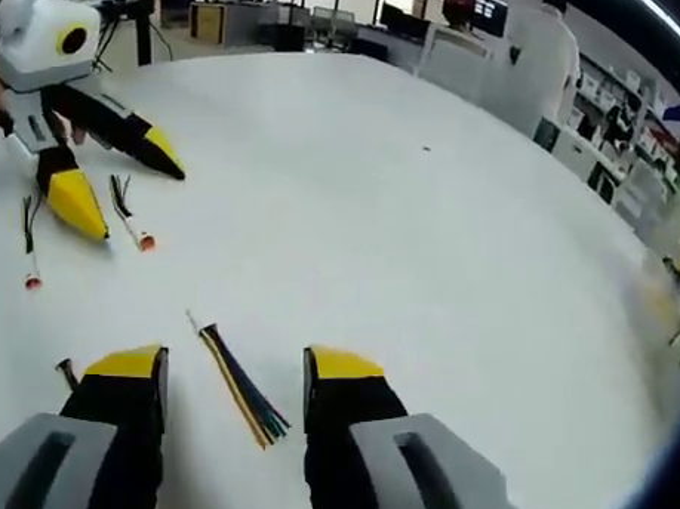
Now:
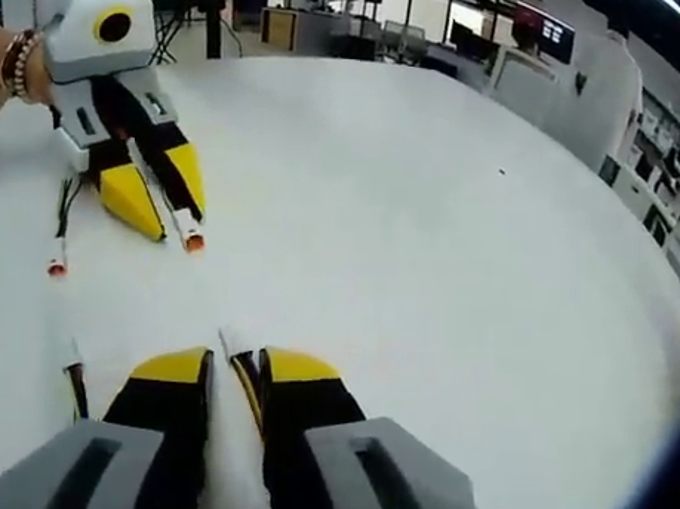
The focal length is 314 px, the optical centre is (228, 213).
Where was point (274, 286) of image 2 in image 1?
[220, 271]
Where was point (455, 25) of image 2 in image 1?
[385, 7]
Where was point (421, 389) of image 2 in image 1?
[358, 343]
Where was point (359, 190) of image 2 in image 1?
[287, 180]
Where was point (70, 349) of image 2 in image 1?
[61, 350]
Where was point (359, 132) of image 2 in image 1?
[286, 126]
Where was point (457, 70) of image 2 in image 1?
[387, 50]
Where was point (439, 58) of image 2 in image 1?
[369, 39]
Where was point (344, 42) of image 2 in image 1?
[273, 30]
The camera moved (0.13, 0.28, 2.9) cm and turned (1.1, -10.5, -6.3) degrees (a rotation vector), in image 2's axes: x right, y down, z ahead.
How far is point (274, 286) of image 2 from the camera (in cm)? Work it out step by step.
Match in image 1: (220, 271)
Lens distortion: small
Corrected for the turn = (220, 271) rotated by (-1.1, 10.5, 6.3) degrees = (271, 280)
Disparity in y = 280 - 286 = -6 px, too small to triangulate
Depth by eye ≈ 15.7 cm
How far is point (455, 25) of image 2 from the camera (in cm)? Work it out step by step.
Match in image 1: (385, 7)
Lens distortion: too large to triangulate
Depth by eye ≈ 305.2 cm
